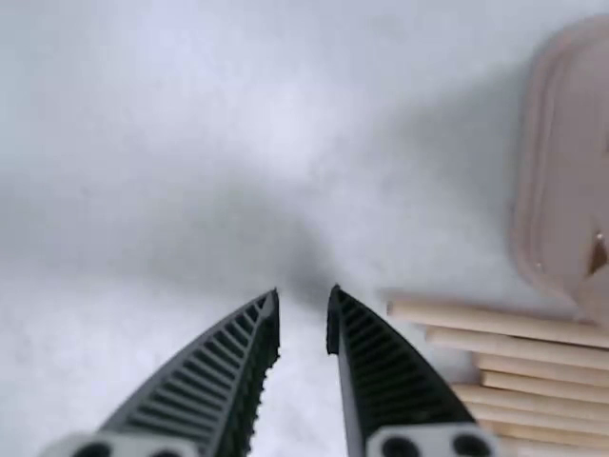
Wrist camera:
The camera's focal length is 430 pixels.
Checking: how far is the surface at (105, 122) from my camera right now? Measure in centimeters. approx. 12.3 centimeters
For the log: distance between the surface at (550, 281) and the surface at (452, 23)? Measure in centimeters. approx. 7.8 centimeters
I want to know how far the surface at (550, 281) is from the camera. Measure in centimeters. approx. 12.7 centimeters
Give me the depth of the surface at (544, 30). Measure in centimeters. approx. 11.3 centimeters
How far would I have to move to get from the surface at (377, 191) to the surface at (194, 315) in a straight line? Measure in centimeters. approx. 6.9 centimeters
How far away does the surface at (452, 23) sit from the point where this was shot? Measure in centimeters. approx. 11.3 centimeters
